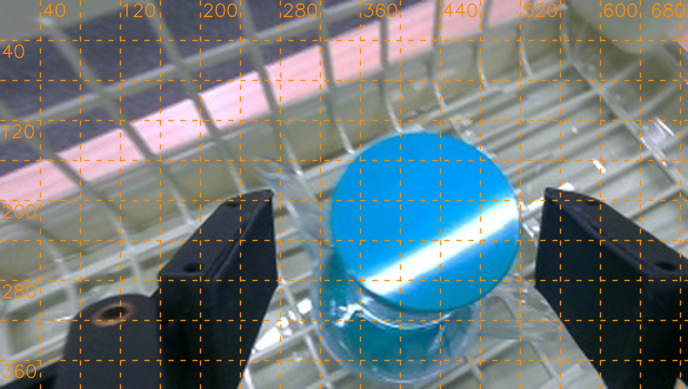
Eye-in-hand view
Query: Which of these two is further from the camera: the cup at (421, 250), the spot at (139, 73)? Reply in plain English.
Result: Of the cup at (421, 250) and the spot at (139, 73), the one sitting further away is the spot at (139, 73).
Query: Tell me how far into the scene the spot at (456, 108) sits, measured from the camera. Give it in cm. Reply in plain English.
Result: From the lens, the spot at (456, 108) is about 25.0 centimeters away.
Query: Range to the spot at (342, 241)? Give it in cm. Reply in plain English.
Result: The distance between the camera and the spot at (342, 241) comes out to 9.7 centimeters.
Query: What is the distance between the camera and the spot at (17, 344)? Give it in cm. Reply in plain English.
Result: The spot at (17, 344) appears at a camera distance of 20.9 centimeters.
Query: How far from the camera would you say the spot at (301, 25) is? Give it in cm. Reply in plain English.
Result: From the lens, the spot at (301, 25) is about 18.3 centimeters away.
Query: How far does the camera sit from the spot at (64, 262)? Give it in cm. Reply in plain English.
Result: The camera is separated from the spot at (64, 262) by 21.6 centimeters.
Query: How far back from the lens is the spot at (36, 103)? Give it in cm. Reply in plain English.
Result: In camera coordinates, the spot at (36, 103) has a depth of 106.0 centimeters.
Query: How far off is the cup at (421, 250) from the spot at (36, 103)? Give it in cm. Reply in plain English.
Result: In the real scene, the spot at (36, 103) and the cup at (421, 250) are separated by 122.2 centimeters, point to point.
